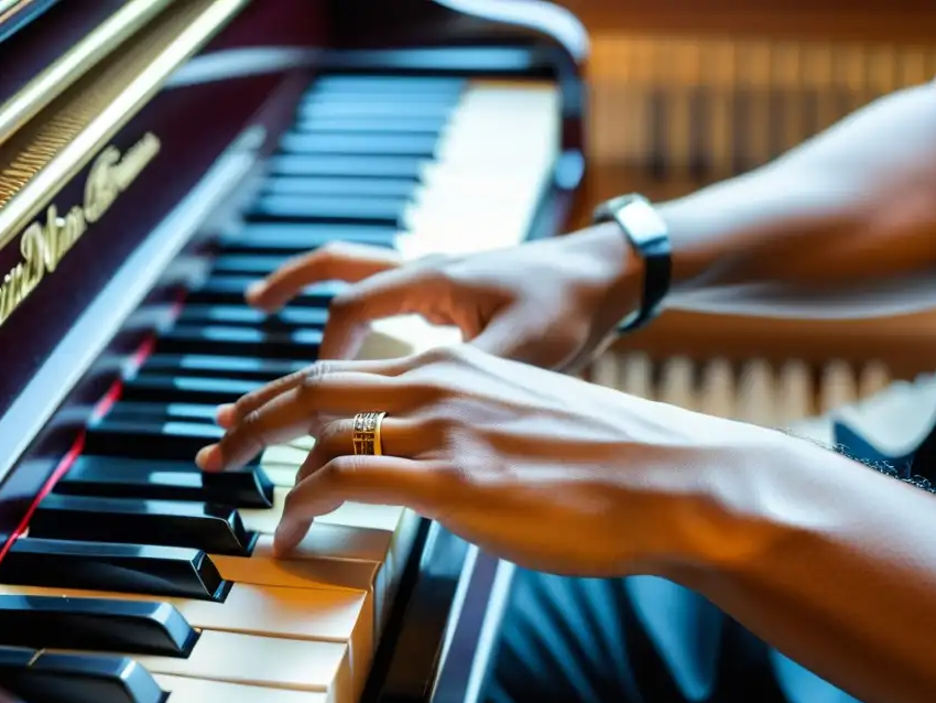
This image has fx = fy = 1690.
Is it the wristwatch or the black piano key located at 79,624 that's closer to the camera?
The black piano key

